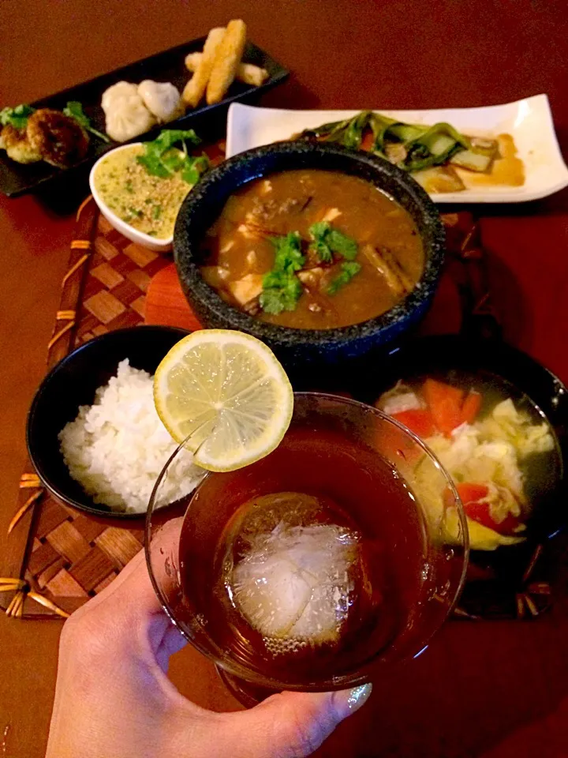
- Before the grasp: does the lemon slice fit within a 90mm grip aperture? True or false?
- true
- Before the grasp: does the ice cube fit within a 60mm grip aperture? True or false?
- true
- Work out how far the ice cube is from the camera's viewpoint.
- approx. 342mm
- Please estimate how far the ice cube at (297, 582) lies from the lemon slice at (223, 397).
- approx. 77mm
